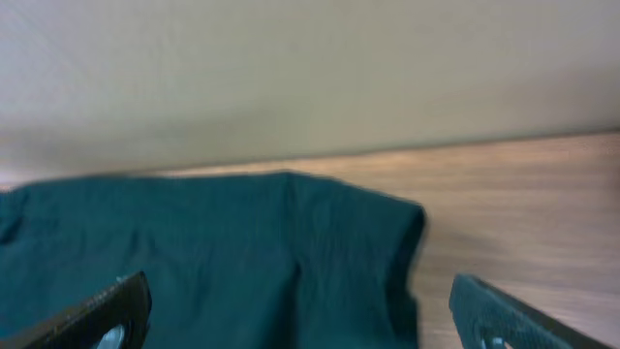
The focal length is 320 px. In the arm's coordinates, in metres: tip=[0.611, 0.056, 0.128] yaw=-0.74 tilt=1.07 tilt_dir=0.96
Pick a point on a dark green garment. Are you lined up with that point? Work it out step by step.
Dark green garment: pixel (272, 253)
Where the gripper would land if lowered straight down: (356, 348)
Offset right in the image ≈ -0.061 m
Offset up in the image ≈ 0.069 m
Image right, in the arm's axes = (cos(yaw), sin(yaw)) = (cos(-0.74), sin(-0.74)) = (0.738, -0.674)
Image up, in the arm's axes = (-sin(yaw), cos(yaw)) = (0.674, 0.738)
Move = offset right * image right + offset up * image up = -0.061 * (0.738, -0.674) + 0.069 * (0.674, 0.738) = (0.001, 0.092) m
Target = tip + move = (0.611, 0.056) + (0.001, 0.092) = (0.612, 0.148) m
Distance to move = sqrt(0.001^2 + 0.092^2) = 0.092 m
Lined up (within 0.02 m)? 0.092 >= 0.02, so no
